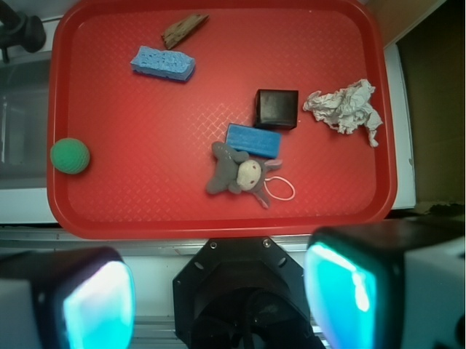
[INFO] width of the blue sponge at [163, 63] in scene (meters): 0.030
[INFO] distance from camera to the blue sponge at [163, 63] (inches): 10.5
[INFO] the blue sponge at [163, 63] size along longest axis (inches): 2.7
